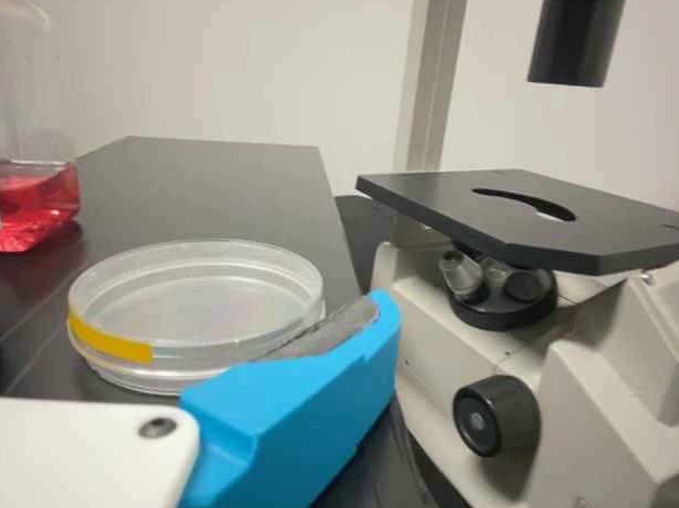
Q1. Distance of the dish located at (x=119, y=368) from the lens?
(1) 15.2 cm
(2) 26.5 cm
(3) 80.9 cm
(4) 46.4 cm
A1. 1

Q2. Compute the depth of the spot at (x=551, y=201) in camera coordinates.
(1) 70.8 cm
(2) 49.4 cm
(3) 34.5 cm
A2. 3

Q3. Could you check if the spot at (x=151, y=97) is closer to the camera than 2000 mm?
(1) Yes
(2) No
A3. 1

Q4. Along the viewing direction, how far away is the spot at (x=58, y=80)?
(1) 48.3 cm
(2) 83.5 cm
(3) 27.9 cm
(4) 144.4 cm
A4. 3

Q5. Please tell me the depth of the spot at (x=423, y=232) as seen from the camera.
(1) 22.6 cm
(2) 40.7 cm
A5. 2

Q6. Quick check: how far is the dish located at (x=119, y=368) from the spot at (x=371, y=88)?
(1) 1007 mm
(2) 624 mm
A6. 1

